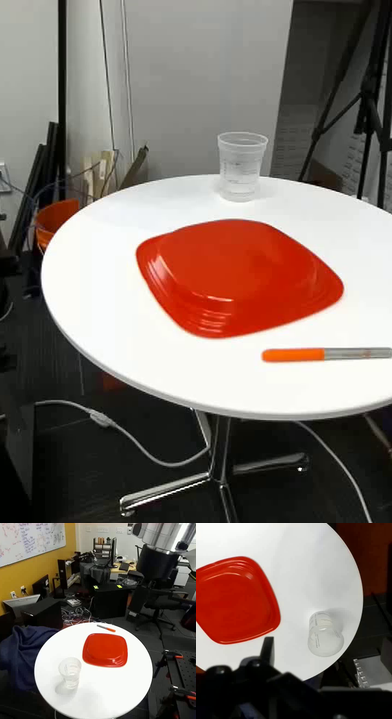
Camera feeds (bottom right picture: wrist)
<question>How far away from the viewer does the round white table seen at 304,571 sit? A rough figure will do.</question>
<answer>55 centimetres.</answer>
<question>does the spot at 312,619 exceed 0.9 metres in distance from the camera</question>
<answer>No.</answer>
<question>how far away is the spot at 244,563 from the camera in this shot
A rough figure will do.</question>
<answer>52 centimetres.</answer>
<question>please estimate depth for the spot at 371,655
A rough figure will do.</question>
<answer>168 centimetres.</answer>
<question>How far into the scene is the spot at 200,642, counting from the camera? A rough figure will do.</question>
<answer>65 centimetres.</answer>
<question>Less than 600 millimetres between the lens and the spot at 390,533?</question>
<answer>No.</answer>
